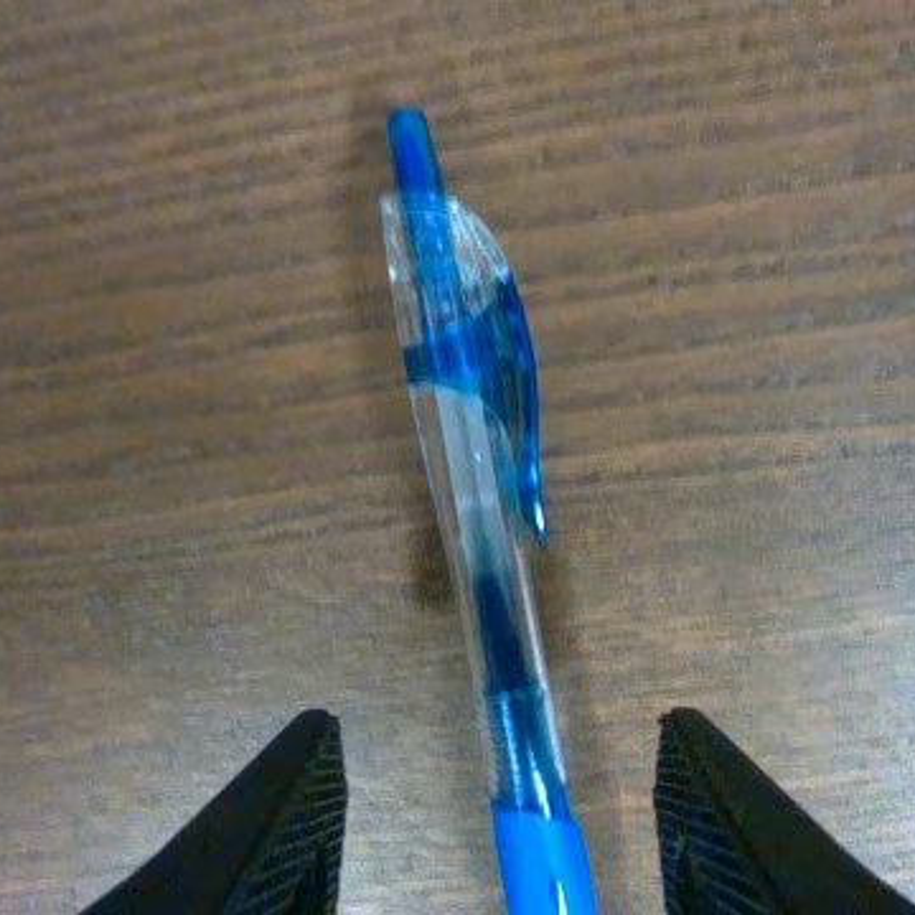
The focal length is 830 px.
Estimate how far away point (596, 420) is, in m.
0.112
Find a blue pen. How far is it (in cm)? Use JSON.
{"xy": [461, 316], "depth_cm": 10.2}
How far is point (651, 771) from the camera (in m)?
0.118
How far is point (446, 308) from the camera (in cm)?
10.2
